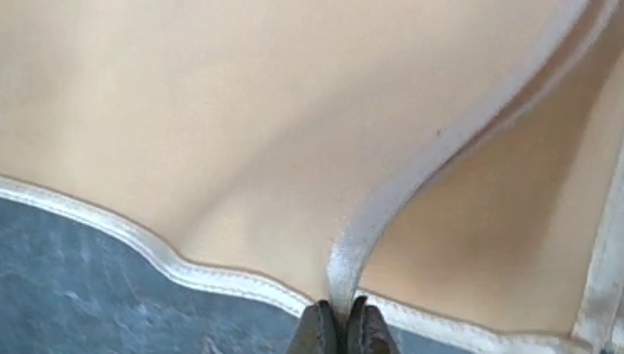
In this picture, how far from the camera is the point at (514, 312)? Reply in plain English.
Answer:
Along the camera's viewing axis, the point at (514, 312) is 17.5 cm out.
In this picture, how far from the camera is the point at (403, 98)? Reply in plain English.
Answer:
Along the camera's viewing axis, the point at (403, 98) is 18.6 cm out.
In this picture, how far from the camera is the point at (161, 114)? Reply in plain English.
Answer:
Along the camera's viewing axis, the point at (161, 114) is 24.4 cm out.
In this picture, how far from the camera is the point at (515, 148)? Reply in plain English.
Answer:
Along the camera's viewing axis, the point at (515, 148) is 16.8 cm out.
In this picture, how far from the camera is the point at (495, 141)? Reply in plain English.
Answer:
Along the camera's viewing axis, the point at (495, 141) is 17.1 cm out.
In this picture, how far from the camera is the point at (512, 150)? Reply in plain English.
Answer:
Along the camera's viewing axis, the point at (512, 150) is 16.9 cm out.
